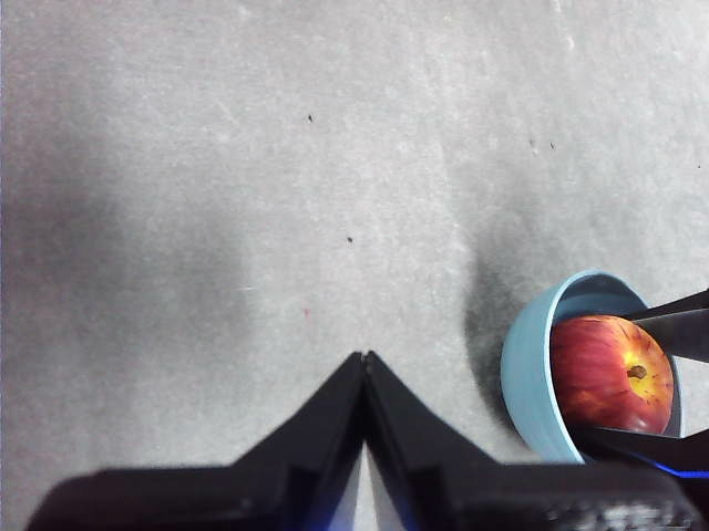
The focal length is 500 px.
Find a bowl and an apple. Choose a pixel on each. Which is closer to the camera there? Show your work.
Bowl: pixel (589, 292), depth ≈ 30.5 cm
Apple: pixel (612, 371), depth ≈ 25.6 cm
Comparison: 25.6 < 30.5
Closer: apple
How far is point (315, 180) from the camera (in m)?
0.274
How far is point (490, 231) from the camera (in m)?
0.338
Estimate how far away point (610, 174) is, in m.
0.439
